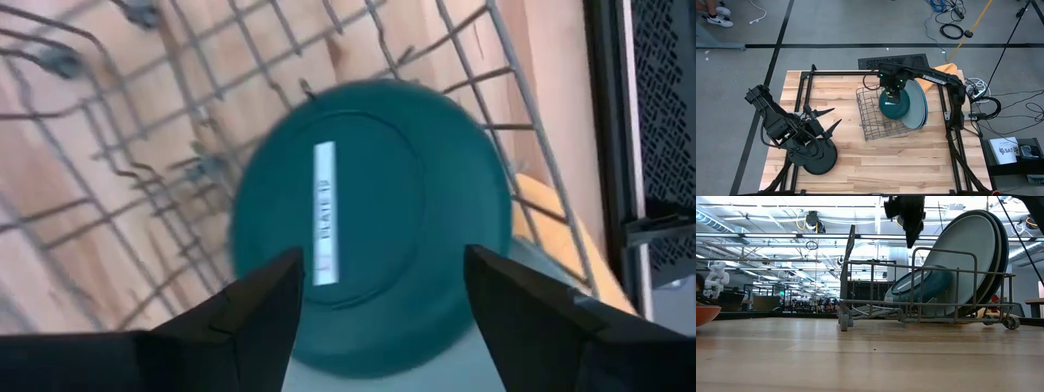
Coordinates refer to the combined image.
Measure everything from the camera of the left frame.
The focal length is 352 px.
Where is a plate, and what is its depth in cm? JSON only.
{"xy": [369, 240], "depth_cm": 19.2}
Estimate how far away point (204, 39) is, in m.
0.288
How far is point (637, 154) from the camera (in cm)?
32.1
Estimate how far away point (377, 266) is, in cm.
18.8
